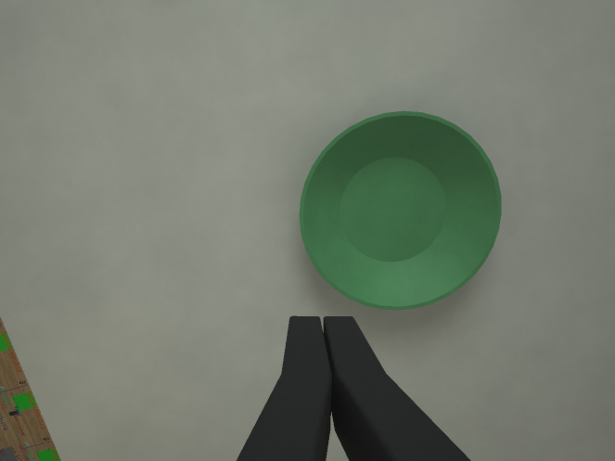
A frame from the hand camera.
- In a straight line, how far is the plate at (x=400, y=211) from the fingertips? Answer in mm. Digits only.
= 218
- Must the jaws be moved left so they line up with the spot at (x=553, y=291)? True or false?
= False.
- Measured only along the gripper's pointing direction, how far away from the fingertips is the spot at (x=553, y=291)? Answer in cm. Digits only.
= 20.7
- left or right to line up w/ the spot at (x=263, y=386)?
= left
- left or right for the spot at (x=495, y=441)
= right
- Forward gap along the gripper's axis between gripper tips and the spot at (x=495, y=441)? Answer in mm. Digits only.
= 207
